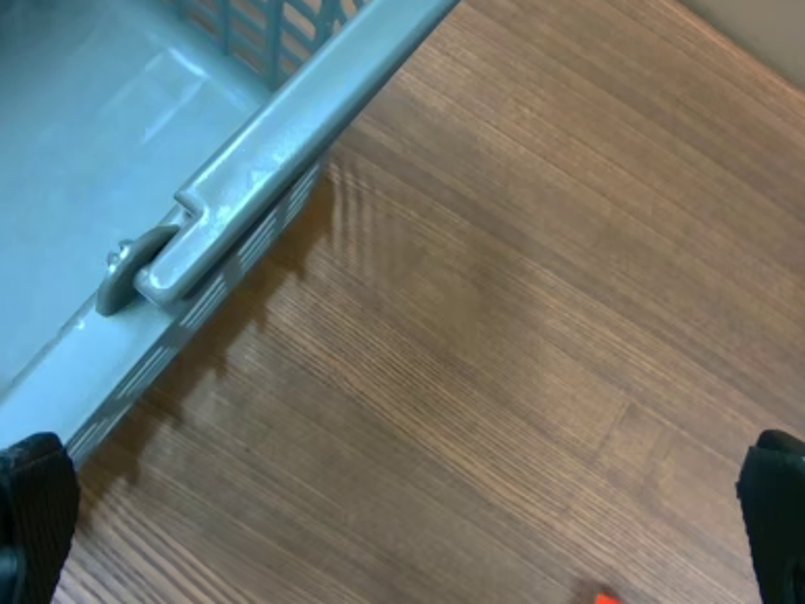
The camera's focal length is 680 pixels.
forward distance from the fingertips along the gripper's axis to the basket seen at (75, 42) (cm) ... 34.2
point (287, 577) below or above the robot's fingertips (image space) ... below
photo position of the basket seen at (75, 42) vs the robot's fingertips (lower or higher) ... higher
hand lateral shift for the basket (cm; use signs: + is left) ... 20.4
